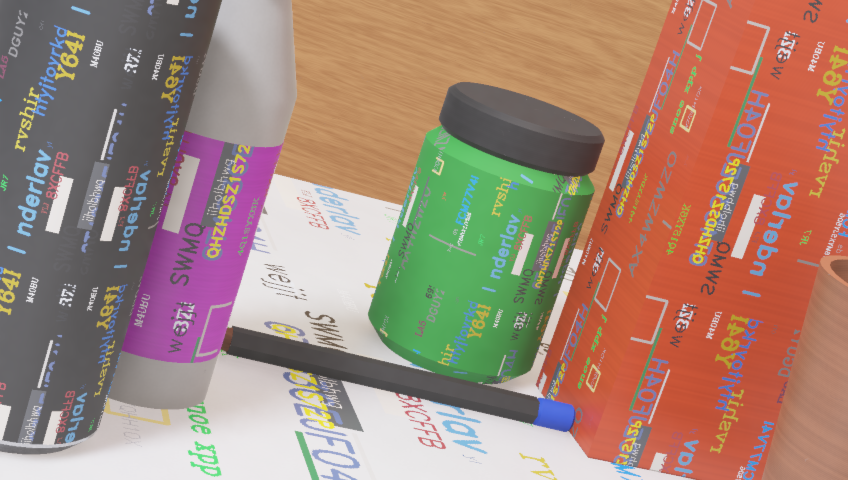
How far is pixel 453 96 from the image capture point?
1.965 feet

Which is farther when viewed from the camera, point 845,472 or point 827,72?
point 827,72

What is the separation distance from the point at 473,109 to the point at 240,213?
0.124m

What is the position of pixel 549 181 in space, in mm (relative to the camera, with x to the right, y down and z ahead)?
(43, -20, 590)

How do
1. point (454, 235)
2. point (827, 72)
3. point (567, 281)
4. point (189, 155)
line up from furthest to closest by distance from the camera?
point (567, 281)
point (454, 235)
point (827, 72)
point (189, 155)

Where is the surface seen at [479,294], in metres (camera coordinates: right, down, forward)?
(0.019, 0.019, 0.595)

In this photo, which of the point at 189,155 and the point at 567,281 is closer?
the point at 189,155

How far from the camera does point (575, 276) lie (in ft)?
2.025

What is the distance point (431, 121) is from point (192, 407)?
9.088ft

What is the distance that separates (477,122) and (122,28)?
7.78 inches

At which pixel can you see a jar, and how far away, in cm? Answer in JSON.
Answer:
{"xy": [485, 234], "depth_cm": 59.0}

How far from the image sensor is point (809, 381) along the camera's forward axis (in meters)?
0.503

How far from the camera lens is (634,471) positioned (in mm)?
578

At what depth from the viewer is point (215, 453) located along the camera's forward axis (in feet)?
1.591

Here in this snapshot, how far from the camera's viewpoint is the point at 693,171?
1.804 feet

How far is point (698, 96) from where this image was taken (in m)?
0.558

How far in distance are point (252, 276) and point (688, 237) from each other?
6.89 inches

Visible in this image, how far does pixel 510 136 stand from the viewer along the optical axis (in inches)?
22.99
